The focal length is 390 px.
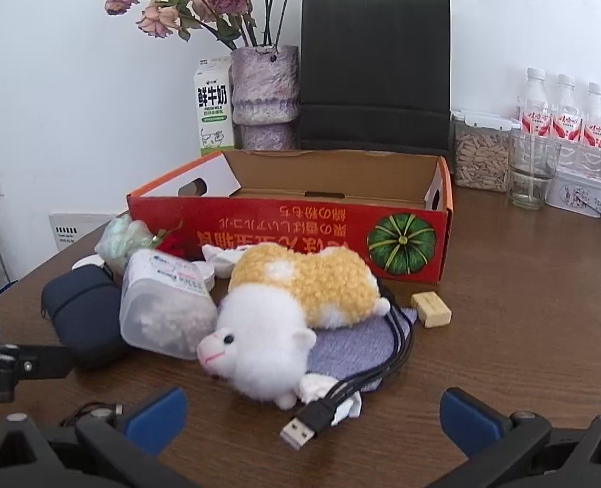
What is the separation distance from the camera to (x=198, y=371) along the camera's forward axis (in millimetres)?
247

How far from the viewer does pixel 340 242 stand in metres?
0.341

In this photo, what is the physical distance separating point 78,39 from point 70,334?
3.305 ft

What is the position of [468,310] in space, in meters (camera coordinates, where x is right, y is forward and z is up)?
(0.137, 0.295, -0.052)

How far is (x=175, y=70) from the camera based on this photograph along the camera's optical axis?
82.3 cm

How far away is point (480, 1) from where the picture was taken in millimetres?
558

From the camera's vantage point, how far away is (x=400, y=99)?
1.938 feet

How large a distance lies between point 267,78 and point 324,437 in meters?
0.604

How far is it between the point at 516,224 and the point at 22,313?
1.975 ft

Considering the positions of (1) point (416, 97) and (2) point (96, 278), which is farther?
(1) point (416, 97)

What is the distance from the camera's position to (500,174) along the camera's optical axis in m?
0.581

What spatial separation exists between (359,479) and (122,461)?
0.476 feet

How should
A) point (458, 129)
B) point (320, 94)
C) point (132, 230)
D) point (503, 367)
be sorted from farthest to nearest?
point (320, 94), point (458, 129), point (132, 230), point (503, 367)

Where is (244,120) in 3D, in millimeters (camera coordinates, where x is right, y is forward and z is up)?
(-101, 686, 227)

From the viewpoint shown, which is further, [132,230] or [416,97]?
[416,97]

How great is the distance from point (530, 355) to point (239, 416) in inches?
8.10

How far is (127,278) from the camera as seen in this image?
0.261 meters

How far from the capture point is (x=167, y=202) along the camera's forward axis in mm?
376

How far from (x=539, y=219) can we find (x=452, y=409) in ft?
1.604

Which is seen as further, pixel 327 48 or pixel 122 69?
pixel 122 69

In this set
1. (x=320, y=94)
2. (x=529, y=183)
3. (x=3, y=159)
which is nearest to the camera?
(x=529, y=183)

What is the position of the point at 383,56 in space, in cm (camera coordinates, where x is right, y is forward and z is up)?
(13.0, 57.6, 30.9)

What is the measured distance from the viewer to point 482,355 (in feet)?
0.802
